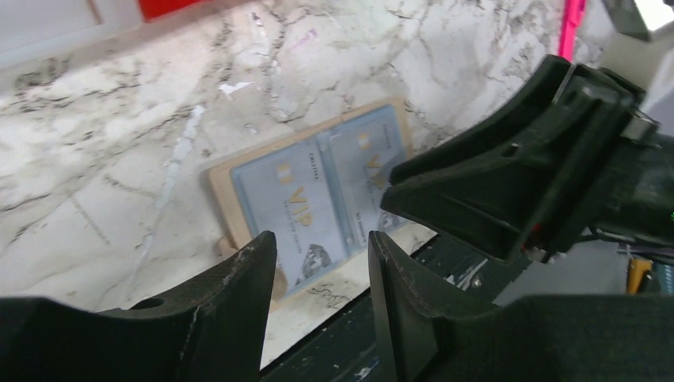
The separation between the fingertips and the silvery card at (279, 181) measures 3 inches.
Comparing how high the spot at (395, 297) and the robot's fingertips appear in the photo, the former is lower.
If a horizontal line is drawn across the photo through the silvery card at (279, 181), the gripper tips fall below it.
